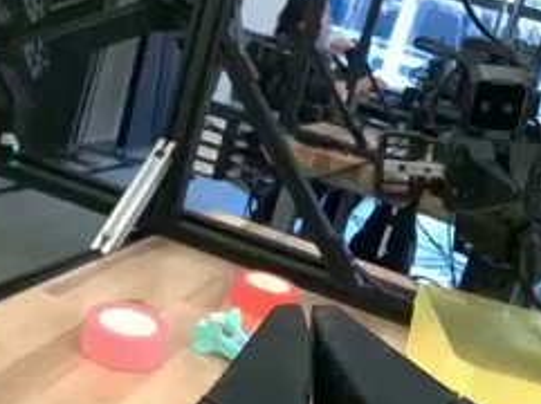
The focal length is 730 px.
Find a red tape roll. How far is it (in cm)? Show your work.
Pixel: (126, 328)
Opposite edges: (81, 337), (167, 337)
Size in the image = 167 - 81 = 86 px
Real size ≈ 6.1 cm
Distance from the camera = focal length · real size / size in the image = 730 · 6.1 / 86 = 51.8 cm
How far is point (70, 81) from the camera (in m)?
4.05
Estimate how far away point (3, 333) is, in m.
0.52
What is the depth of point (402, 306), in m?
0.77
